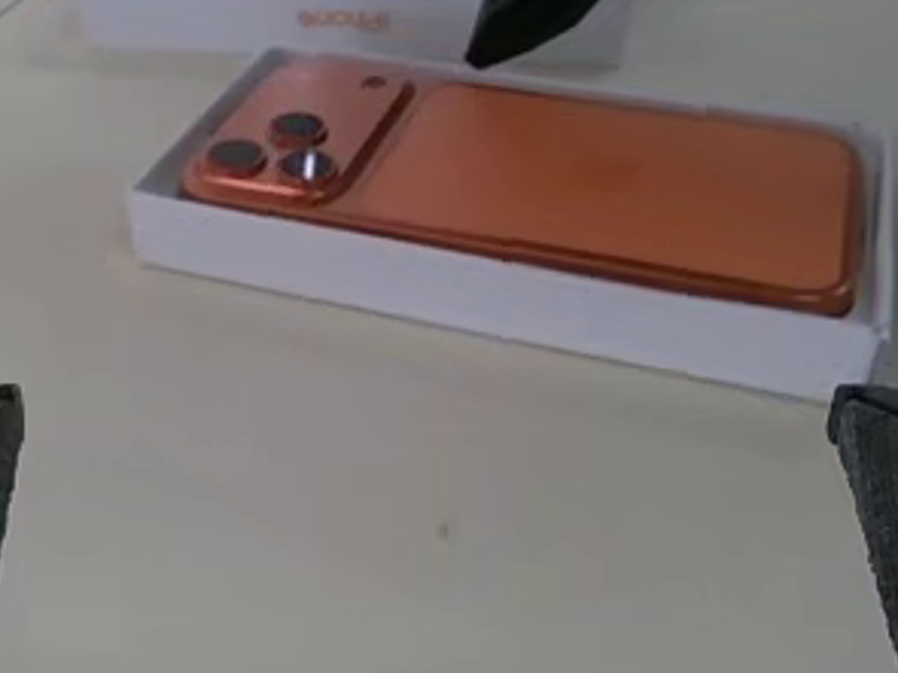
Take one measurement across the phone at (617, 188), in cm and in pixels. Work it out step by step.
Physical size ≈ 15.9 cm
Edge pixels: (216, 124), (865, 228)
Size in the image = √((865 - 216)² + (228 - 124)²) = 657 px
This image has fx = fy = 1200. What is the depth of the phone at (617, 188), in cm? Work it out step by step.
Depth = focal length · physical size / size in the image = 1200 · 15.9 / 657 = 29.0 cm
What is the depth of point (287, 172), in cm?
28.9
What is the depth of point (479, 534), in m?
0.224
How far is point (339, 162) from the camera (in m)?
0.295
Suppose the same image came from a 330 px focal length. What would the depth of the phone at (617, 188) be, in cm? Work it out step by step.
Depth = focal length · physical size / size in the image = 330 · 15.9 / 657 = 8.0 cm
